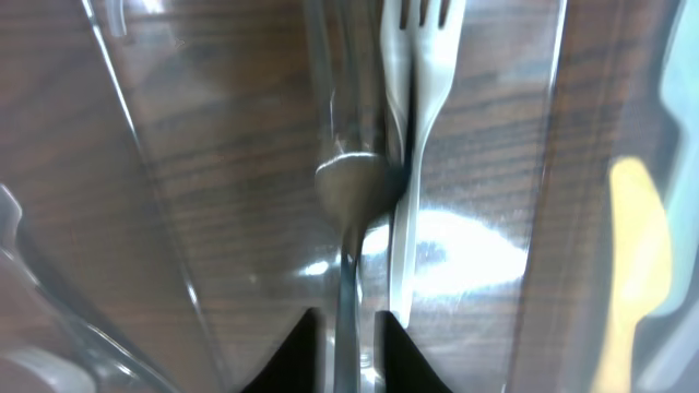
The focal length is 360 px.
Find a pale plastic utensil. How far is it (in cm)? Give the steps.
Location: (641, 265)
Edge pixels: (612, 275), (669, 280)
Size in the image = sqrt((669 - 612)^2 + (280 - 275)^2) = 57 px
Actual size ≈ 2.5 cm
Distance from the camera = focal length * actual size / size in the image = 360 * 2.5 / 57 = 15.8 cm
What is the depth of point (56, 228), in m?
0.160
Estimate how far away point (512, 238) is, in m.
0.157
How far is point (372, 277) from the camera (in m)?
0.169
